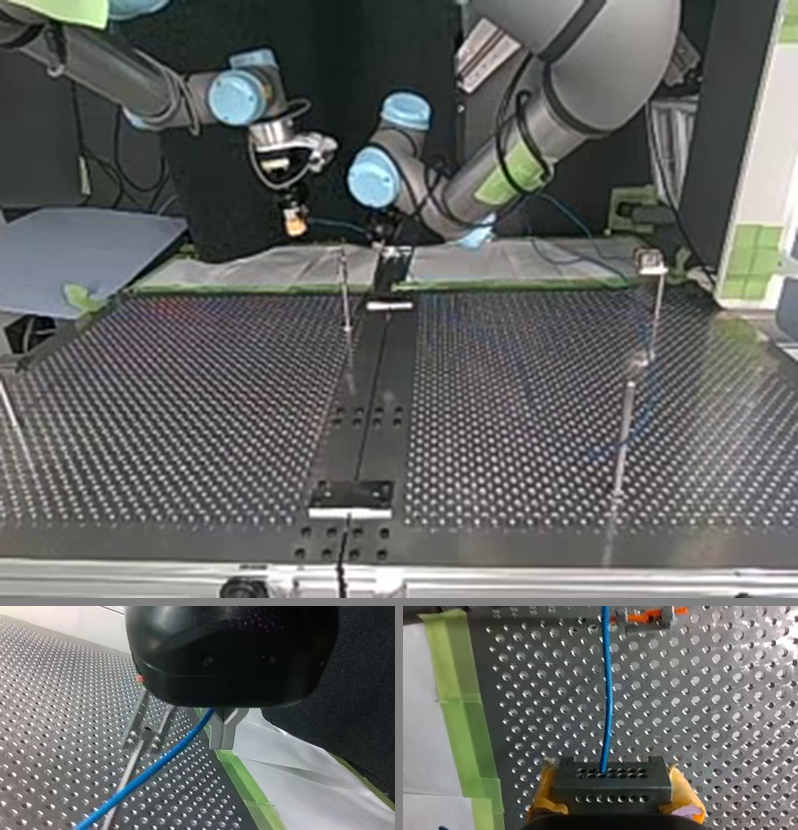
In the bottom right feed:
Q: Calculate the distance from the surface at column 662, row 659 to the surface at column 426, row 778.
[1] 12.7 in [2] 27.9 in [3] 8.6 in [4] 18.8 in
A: [1] 12.7 in
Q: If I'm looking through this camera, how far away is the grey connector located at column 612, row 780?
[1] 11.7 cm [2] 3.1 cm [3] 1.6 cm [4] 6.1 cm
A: [1] 11.7 cm
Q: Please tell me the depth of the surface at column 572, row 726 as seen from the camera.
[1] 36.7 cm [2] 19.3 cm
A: [1] 36.7 cm
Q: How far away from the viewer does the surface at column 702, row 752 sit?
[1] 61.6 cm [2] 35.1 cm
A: [2] 35.1 cm
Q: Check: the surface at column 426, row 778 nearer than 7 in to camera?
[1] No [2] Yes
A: [1] No
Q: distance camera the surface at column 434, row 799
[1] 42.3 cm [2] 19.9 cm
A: [1] 42.3 cm
